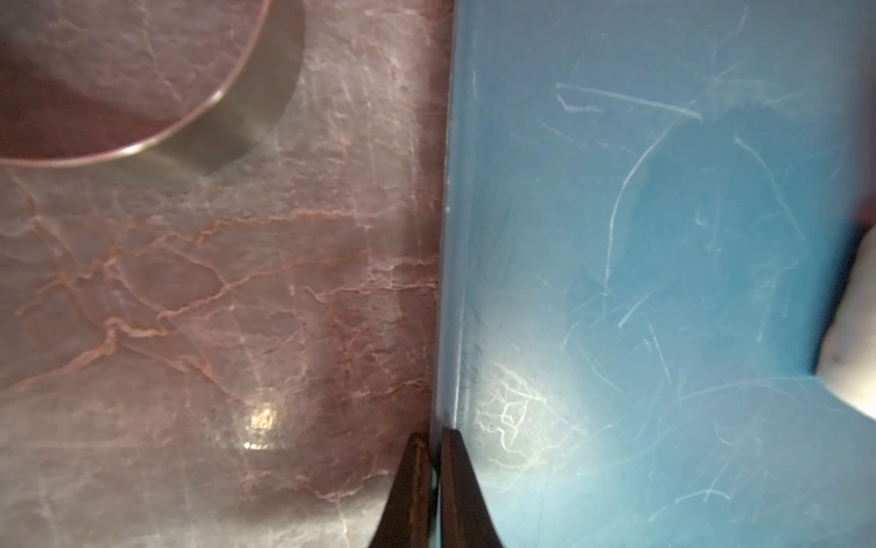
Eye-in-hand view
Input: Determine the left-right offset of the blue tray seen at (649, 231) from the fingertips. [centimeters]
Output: 6.7 cm right
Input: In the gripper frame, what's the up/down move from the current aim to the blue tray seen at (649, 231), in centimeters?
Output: 5.5 cm up
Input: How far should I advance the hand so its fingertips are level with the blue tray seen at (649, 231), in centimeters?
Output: 2.9 cm
